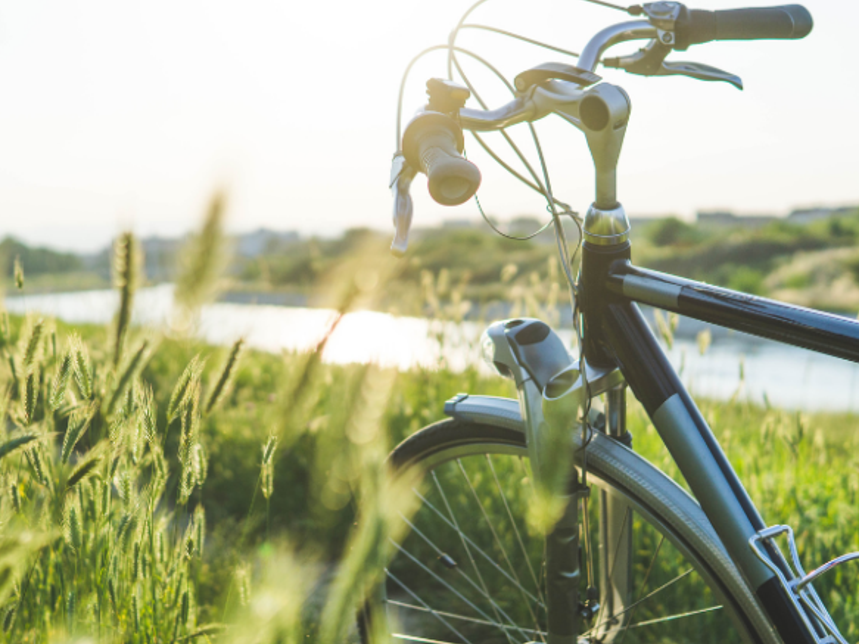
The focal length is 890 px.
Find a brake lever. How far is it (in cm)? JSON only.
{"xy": [660, 67], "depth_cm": 93.4}
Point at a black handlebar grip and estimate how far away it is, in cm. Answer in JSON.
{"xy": [743, 24], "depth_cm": 92.6}
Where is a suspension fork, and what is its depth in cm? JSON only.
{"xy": [615, 532], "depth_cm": 111.3}
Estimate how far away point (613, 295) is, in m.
0.97
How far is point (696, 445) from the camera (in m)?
0.92
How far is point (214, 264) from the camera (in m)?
0.81
